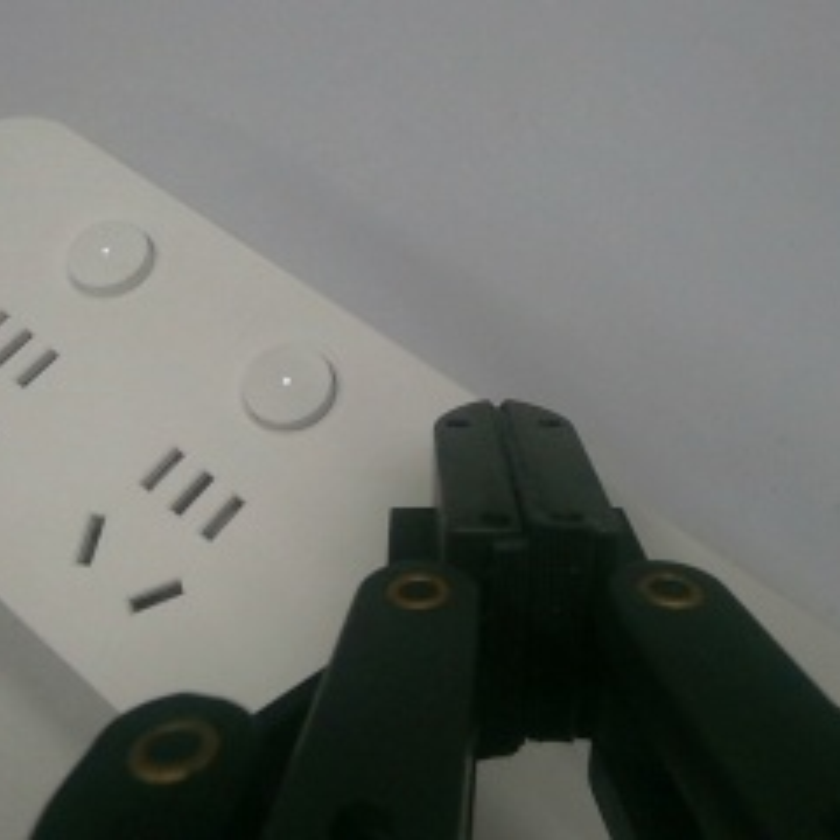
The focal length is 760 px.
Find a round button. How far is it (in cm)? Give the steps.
Location: (288, 383)
Opposite edges: (243, 388), (334, 388)
Apparent size = 334 - 243 = 91 px
Physical size ≈ 1.4 cm
Distance from the camera = focal length * physical size / apparent size = 760 * 1.4 / 91 = 11.7 cm
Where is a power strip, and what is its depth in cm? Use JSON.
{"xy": [141, 425], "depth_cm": 11.8}
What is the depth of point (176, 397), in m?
0.12
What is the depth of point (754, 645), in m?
0.06
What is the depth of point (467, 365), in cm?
15.7
